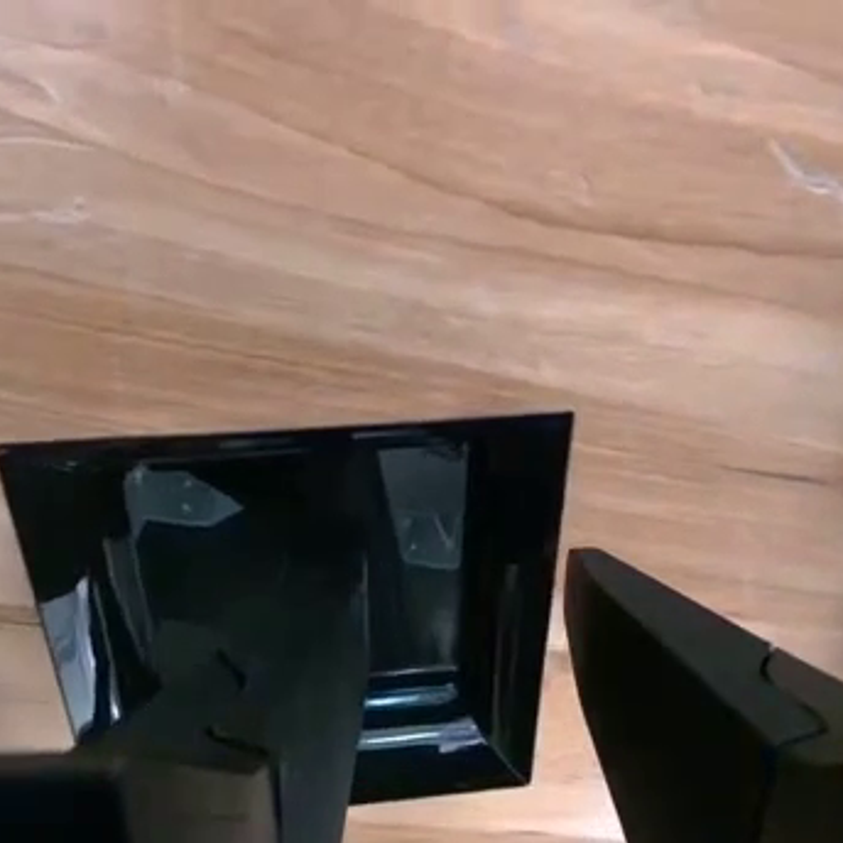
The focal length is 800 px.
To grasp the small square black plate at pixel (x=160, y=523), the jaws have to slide left.
